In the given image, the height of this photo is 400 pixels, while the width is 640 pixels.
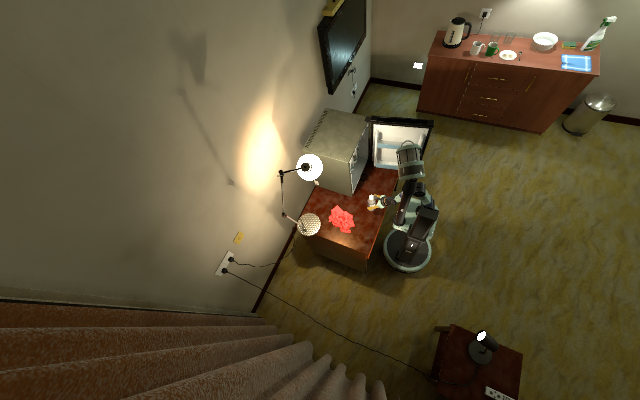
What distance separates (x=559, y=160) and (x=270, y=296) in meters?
3.35

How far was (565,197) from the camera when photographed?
2478 mm

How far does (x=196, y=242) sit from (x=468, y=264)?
7.614 ft

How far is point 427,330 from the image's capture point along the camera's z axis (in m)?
2.17

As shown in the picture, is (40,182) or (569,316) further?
(569,316)

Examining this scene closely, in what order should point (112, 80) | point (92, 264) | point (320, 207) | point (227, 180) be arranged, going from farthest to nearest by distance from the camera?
point (320, 207), point (227, 180), point (92, 264), point (112, 80)

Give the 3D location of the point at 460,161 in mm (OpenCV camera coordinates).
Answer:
(1595, -437, 2838)

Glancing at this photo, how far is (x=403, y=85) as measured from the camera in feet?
11.31

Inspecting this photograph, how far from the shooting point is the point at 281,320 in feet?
7.84

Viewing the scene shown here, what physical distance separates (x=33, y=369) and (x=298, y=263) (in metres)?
2.17

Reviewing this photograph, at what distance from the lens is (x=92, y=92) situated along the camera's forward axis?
2.657ft

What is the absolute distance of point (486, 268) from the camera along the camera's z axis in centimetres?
230.8

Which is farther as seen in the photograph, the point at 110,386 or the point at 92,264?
the point at 92,264

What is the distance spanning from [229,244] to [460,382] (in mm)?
1740

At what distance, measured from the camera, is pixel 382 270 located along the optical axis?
2.45m

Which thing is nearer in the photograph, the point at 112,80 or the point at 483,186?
the point at 112,80

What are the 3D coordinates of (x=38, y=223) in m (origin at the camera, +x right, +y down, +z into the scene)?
(-0.888, 0.074, 0.789)

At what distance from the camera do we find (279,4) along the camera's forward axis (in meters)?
1.46

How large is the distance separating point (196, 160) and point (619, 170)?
3.84 m

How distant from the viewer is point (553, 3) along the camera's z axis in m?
2.17

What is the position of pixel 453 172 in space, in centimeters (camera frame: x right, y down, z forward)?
(149.0, -30.7, 279.2)

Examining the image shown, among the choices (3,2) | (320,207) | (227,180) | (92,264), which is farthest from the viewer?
(320,207)

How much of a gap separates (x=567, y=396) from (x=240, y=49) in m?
3.21
